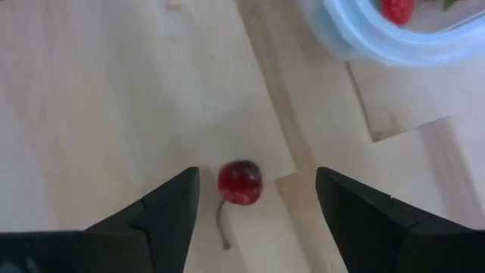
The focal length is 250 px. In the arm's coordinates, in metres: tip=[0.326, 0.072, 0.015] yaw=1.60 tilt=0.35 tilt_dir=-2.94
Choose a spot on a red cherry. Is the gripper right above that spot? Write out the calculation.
Red cherry: pixel (240, 182)
Spot straight below the gripper: (264, 169)
Gap right in the image ≈ -0.012 m
Gap up in the image ≈ -0.005 m
Image right, in the arm's axes = (cos(yaw), sin(yaw)) = (cos(1.60), sin(1.60)) = (-0.029, 1.000)
Image up, in the arm's axes = (-sin(yaw), cos(yaw)) = (-1.000, -0.029)
Move = gap right × image right + gap up × image up = -0.012 × (-0.029, 1.000) + (-0.005) × (-1.000, -0.029) = (0.005, -0.012) m
Target = tip + move = (0.326, 0.072) + (0.005, -0.012) = (0.331, 0.060) m
Length of the move = √(0.005² + (-0.012)²) = 0.013 m
Lined up (within 0.02 m)? 0.013 < 0.02, so yes
